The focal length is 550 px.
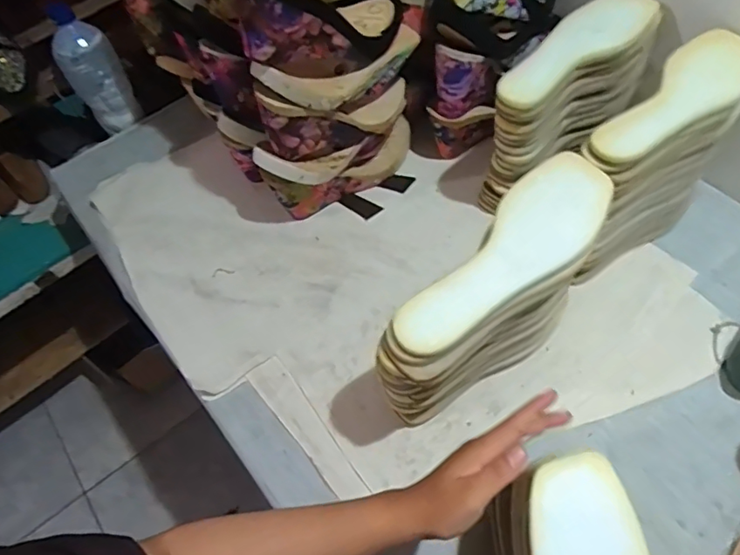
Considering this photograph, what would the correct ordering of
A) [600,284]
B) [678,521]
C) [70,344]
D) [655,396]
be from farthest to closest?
[70,344] > [600,284] > [655,396] > [678,521]

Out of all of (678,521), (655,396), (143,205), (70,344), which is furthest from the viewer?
(70,344)

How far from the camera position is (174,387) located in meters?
1.347

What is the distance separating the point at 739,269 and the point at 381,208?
18.03 inches

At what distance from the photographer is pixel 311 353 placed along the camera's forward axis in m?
0.652

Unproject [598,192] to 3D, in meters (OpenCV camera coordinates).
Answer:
(0.199, -0.074, 0.476)

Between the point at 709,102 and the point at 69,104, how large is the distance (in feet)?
3.028

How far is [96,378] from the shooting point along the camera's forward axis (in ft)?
4.307

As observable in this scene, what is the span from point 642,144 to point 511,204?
0.560ft

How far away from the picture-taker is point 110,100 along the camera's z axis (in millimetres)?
882

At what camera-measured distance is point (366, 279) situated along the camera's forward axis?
69.7cm

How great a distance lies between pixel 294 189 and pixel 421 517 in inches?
16.99

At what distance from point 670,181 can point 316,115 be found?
40.6 cm

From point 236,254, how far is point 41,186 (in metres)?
0.495

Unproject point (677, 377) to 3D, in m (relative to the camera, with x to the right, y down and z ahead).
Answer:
(0.338, 0.110, 0.598)

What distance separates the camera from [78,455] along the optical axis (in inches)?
51.51

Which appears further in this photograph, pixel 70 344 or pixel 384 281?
pixel 70 344

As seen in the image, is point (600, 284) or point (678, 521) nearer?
point (678, 521)

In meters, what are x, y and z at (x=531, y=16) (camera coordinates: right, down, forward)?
(0.206, -0.332, 0.697)

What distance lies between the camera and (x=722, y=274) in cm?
68.0

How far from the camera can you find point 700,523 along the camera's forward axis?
20.84 inches

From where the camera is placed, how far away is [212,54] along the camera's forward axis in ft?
1.997

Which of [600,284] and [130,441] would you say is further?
[130,441]
